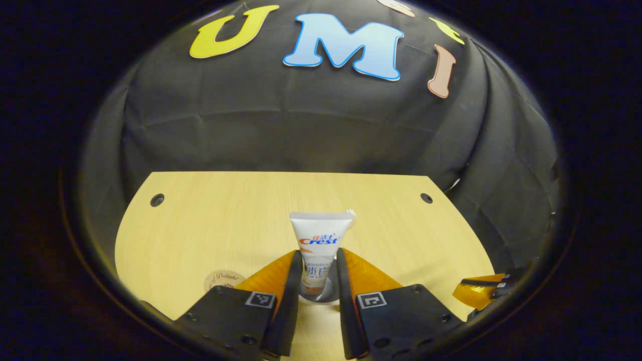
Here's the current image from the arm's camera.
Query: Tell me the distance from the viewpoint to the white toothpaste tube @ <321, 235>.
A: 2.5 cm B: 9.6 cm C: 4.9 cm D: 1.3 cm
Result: B
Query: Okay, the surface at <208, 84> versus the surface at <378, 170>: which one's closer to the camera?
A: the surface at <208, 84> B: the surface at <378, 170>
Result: A
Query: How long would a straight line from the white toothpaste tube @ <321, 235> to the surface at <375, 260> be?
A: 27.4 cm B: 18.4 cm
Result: A
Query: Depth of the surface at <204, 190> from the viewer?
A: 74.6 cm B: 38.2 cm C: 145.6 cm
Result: B
